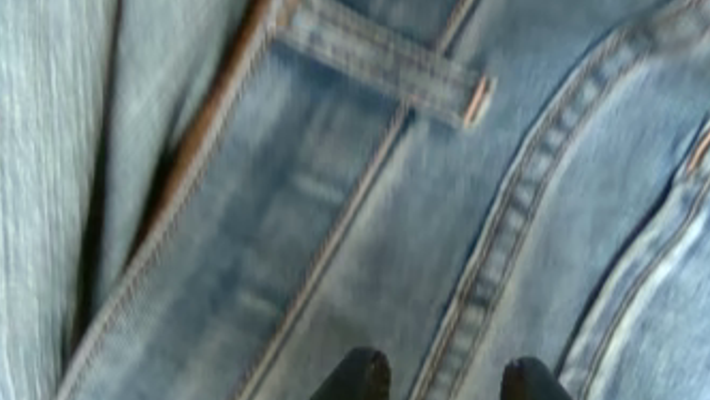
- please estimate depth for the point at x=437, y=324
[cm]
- 17.3 centimetres.
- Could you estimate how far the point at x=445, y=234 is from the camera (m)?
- 0.174 metres.
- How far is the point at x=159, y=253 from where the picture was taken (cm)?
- 18.9 centimetres.
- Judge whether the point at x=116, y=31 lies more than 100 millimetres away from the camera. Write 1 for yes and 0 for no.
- 1
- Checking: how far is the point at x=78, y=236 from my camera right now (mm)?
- 185 millimetres.
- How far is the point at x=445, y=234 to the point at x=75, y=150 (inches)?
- 3.6 inches.
